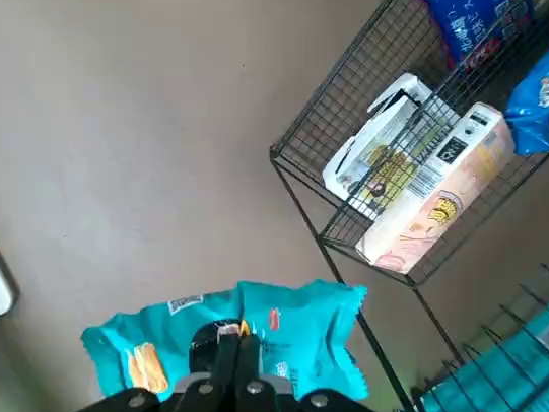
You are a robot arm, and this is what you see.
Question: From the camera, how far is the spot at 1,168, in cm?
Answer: 52.3 cm

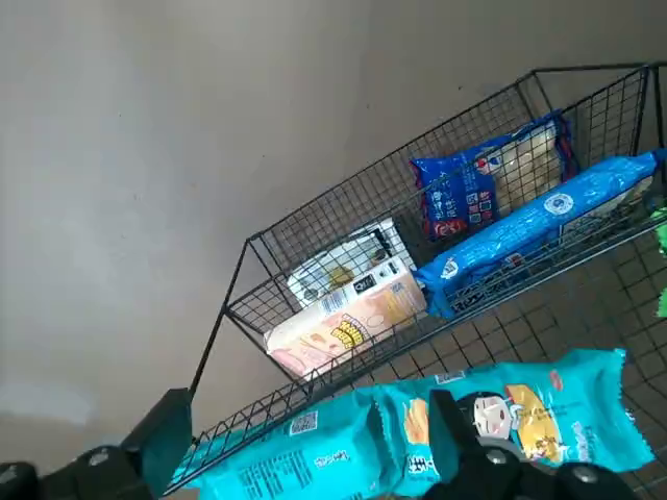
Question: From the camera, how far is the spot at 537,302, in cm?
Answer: 56.1 cm

